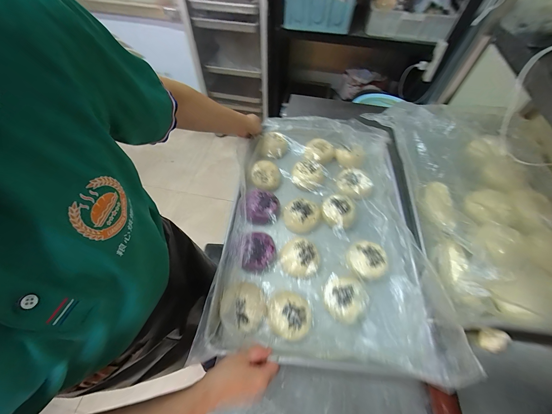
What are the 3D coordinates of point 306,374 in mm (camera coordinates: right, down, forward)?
(54, 300, 418)

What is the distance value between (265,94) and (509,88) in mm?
1336

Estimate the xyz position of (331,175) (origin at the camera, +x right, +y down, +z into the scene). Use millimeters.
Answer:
(150, -85, 632)

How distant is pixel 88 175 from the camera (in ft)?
0.622

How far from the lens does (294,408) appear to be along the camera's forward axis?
394mm

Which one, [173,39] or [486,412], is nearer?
[486,412]

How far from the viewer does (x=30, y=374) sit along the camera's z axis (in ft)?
0.575

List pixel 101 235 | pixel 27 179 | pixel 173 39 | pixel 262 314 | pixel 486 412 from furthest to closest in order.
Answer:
pixel 173 39, pixel 486 412, pixel 262 314, pixel 101 235, pixel 27 179

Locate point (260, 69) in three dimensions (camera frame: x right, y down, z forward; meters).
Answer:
(-0.107, -0.926, 1.566)

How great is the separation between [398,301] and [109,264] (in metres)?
0.483

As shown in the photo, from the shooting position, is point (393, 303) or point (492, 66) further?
point (492, 66)

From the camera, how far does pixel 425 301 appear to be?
43.6 cm

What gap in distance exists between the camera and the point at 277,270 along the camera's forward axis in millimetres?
487

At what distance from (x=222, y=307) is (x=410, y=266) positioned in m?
0.386

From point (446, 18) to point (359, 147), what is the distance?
1.181 meters

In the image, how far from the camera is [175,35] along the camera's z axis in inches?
58.83

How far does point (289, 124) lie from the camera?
2.312 feet

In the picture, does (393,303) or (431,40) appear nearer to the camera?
(393,303)

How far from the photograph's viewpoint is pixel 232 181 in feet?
5.920

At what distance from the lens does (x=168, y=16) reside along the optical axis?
4.697 feet

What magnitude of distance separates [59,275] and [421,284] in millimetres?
540

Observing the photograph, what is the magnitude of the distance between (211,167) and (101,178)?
1.749 m

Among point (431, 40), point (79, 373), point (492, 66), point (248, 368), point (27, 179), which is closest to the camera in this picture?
point (27, 179)
